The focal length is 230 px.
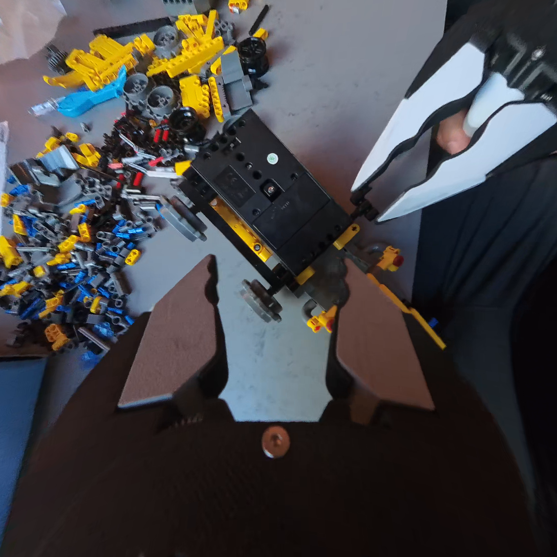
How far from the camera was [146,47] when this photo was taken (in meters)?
0.266

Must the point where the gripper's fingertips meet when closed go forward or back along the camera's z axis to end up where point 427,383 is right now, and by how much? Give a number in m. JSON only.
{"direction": "back", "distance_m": 0.087}

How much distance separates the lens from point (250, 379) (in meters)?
0.186

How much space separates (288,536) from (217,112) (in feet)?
1.006

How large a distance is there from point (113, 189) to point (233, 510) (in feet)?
0.935

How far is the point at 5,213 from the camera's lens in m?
0.245

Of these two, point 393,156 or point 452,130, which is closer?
point 393,156

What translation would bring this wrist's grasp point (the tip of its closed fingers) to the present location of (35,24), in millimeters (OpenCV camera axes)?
(-304, -303, 140)

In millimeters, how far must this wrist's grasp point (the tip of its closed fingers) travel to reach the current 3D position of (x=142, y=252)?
148

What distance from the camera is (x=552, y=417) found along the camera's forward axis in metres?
0.202

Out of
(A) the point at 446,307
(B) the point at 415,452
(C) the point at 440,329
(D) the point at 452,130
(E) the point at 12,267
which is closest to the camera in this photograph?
(B) the point at 415,452

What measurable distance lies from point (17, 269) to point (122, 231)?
0.108 metres

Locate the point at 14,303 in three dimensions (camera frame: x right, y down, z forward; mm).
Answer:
(-246, 23, 218)

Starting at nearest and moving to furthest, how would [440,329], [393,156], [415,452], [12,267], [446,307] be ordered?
[415,452] < [393,156] < [12,267] < [440,329] < [446,307]

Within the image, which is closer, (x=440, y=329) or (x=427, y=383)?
(x=427, y=383)

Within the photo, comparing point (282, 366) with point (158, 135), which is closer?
point (282, 366)

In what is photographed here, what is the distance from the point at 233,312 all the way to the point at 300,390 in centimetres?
8.2

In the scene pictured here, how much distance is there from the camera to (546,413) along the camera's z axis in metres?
0.206

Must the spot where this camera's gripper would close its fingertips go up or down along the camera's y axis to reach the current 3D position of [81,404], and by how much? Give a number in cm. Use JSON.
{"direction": "down", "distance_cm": 4.7}

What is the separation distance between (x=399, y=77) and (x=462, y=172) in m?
0.168

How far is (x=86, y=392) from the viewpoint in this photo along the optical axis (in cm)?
6.3

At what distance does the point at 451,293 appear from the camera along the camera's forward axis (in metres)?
0.310

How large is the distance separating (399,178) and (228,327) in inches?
7.95

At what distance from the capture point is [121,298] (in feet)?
0.700

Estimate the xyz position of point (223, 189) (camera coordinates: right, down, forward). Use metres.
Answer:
(-0.035, -0.058, 0.152)

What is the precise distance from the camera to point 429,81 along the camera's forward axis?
5.78 inches

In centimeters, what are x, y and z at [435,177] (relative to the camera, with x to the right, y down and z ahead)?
(10.0, -6.4, 14.9)
